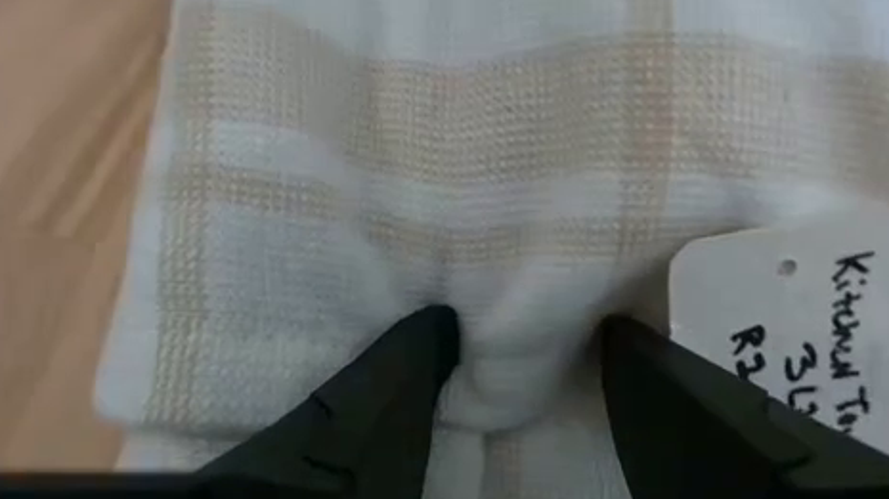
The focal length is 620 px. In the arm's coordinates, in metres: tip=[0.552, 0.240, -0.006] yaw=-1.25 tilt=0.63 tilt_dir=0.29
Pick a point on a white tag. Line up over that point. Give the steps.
White tag: at (802, 331)
Going straight down, the gripper lands at: (520, 352)
Gap right in the image ≈ 0.045 m
Gap up in the image ≈ 0.002 m
Image right, in the arm's axes = (cos(yaw), sin(yaw)) = (cos(-1.25), sin(-1.25)) = (0.315, -0.949)
Image up, in the arm's axes = (-sin(yaw), cos(yaw)) = (0.949, 0.315)
Move = gap right * image right + gap up * image up = 0.045 * (0.315, -0.949) + 0.002 * (0.949, 0.315) = (0.016, -0.042) m
Target = tip + move = (0.552, 0.240) + (0.016, -0.042) = (0.568, 0.198) m
Distance to move = sqrt(0.016^2 + (-0.042)^2) = 0.045 m
Lined up before the move (within 0.02 m)? 0.045 >= 0.02, so no
